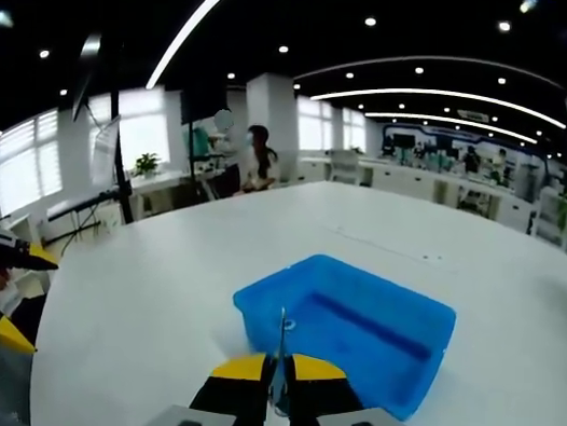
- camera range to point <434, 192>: 212 centimeters.
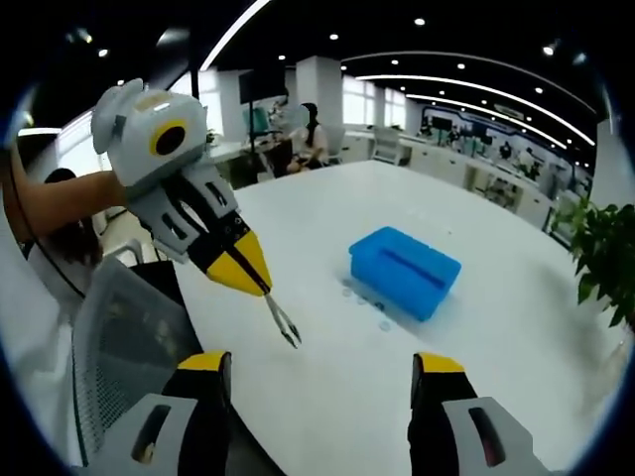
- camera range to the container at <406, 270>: 36 centimeters.
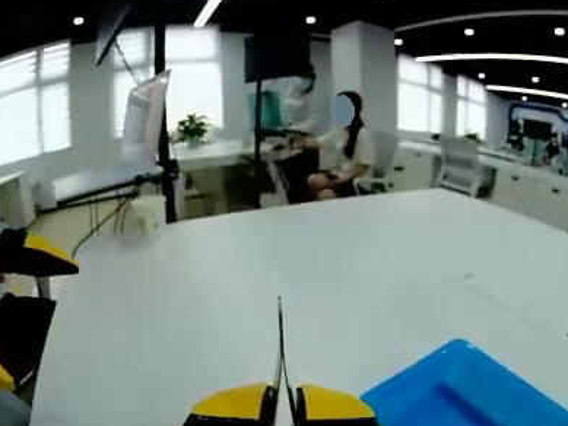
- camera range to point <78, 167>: 367 centimeters.
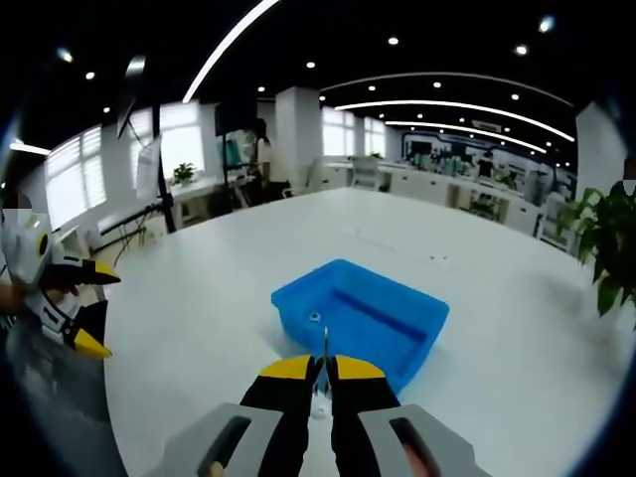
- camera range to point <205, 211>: 266 centimeters.
